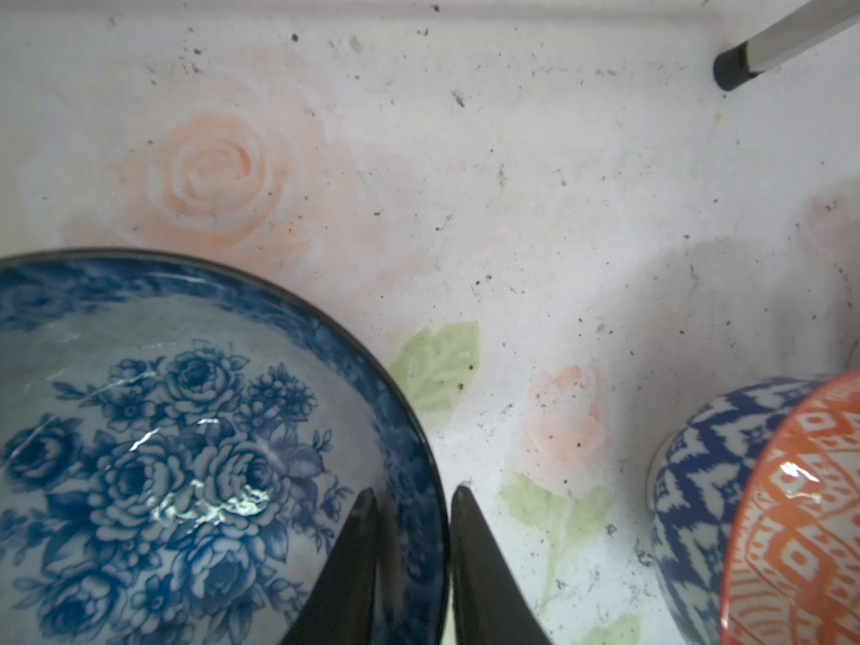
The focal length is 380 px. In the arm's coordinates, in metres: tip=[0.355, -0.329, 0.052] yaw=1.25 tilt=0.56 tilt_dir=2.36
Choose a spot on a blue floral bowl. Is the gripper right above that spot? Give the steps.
Blue floral bowl: pixel (150, 425)
Going straight down, the gripper lands at: (413, 515)
Gap right in the image ≈ -0.066 m
Gap up in the image ≈ 0.019 m
Image right, in the arm's axes = (cos(yaw), sin(yaw)) = (cos(1.25), sin(1.25)) = (0.315, 0.949)
Image up, in the arm's axes = (-sin(yaw), cos(yaw)) = (-0.949, 0.315)
Move = gap right × image right + gap up × image up = -0.066 × (0.315, 0.949) + 0.019 × (-0.949, 0.315) = (-0.039, -0.057) m
New position = tip + move = (0.355, -0.329) + (-0.039, -0.057) = (0.316, -0.386) m
Length of the move = √((-0.039)² + (-0.057)²) = 0.069 m
Lined up (within 0.02 m)? 0.069 ≥ 0.02, so no
